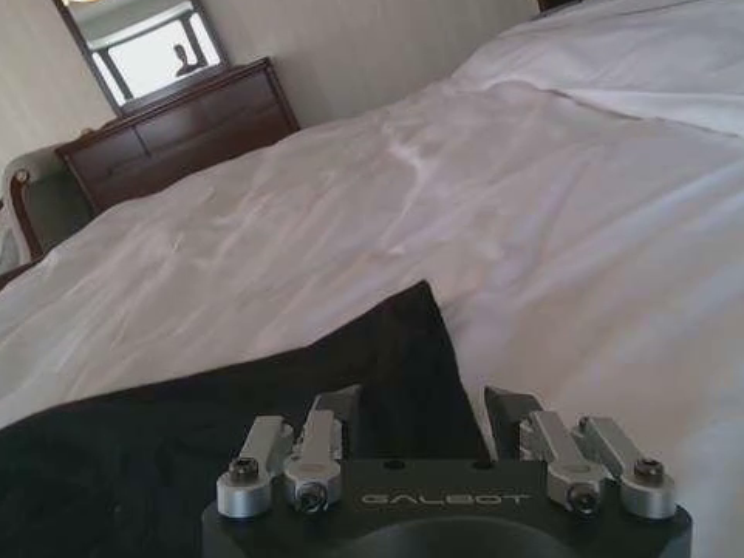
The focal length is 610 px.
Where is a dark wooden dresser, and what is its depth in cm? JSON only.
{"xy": [232, 116], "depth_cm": 305.1}
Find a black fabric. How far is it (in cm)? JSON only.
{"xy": [56, 526], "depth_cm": 33.4}
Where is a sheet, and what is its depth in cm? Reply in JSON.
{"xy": [647, 268], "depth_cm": 37.6}
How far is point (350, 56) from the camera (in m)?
3.510
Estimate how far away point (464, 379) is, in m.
0.360
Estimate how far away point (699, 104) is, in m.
0.527
